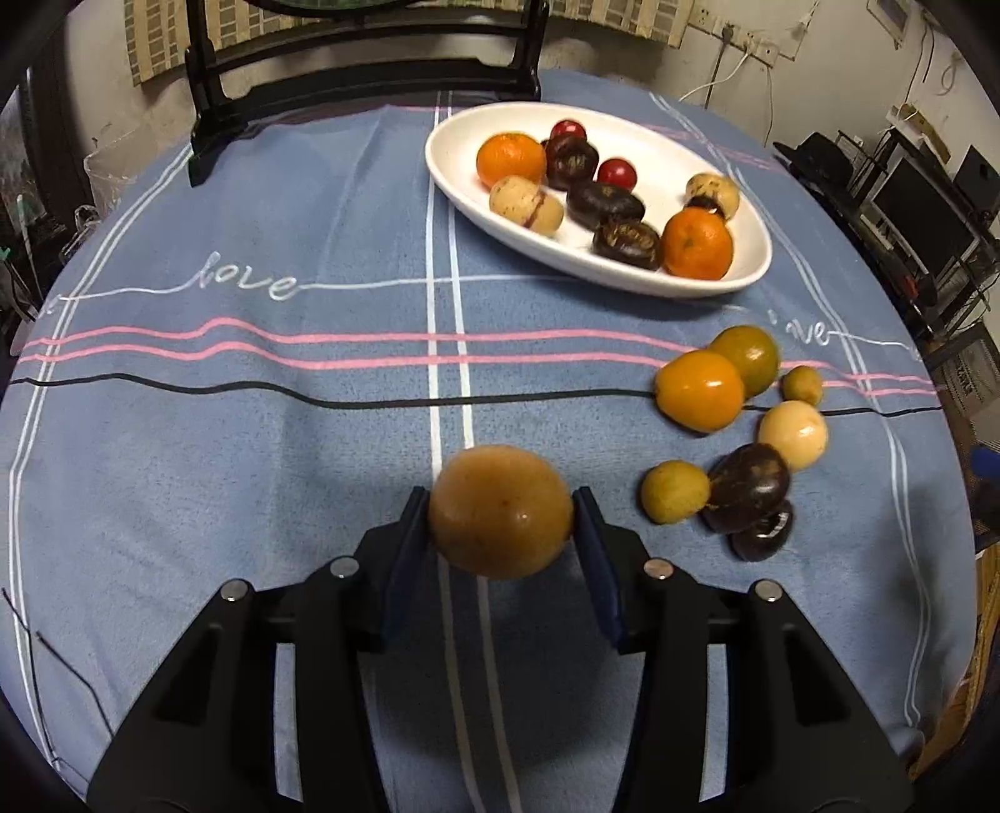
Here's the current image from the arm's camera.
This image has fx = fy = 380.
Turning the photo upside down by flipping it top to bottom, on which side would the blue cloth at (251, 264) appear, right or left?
left

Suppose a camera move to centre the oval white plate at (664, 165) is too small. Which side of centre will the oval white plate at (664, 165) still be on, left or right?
right

